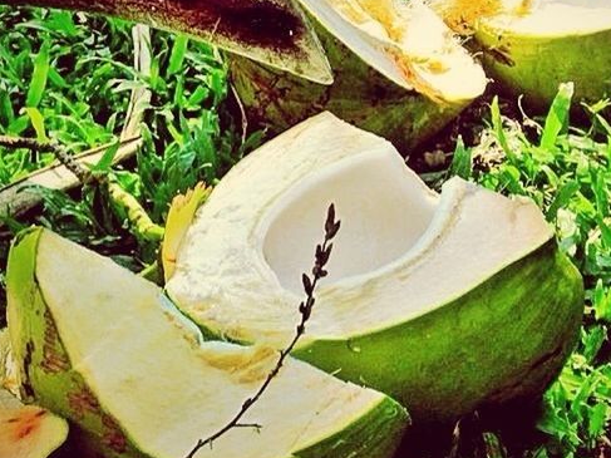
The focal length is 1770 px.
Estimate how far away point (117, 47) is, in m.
1.25
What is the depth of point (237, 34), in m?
0.96
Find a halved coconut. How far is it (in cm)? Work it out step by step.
Location: (384, 271)
Opposite edges: (200, 215), (576, 335)
Span in the image = √((576 − 200)² + (335 − 215)²) = 395 px
True span ≈ 22.5 cm
Distance from the camera = focal length × true span ÷ span in the image = 1770 × 22.5 ÷ 395 = 100.8 cm
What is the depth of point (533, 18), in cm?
128.2
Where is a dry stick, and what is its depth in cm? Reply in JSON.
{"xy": [6, 198], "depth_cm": 113.3}
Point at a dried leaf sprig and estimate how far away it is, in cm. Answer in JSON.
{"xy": [281, 356], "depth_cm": 93.7}
